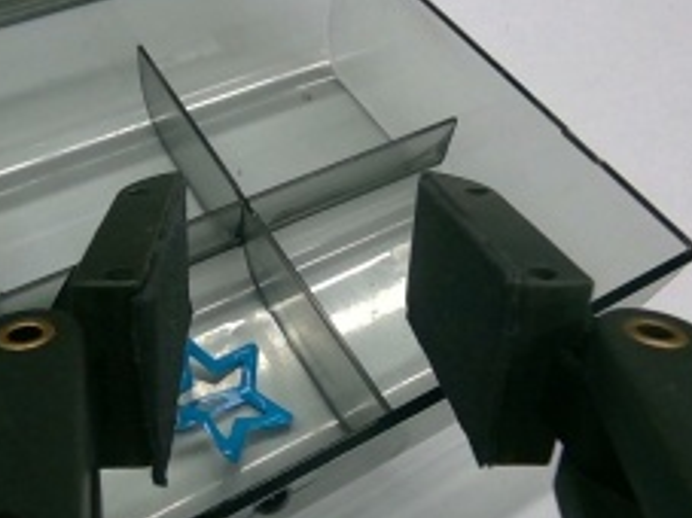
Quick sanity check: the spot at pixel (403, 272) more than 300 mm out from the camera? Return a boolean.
False
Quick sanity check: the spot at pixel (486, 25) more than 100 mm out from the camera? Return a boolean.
True
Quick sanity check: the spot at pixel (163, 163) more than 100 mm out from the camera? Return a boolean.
True
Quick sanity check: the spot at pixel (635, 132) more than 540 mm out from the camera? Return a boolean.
False
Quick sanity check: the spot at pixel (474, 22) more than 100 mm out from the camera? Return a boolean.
True
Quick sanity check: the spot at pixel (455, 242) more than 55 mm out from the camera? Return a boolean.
True
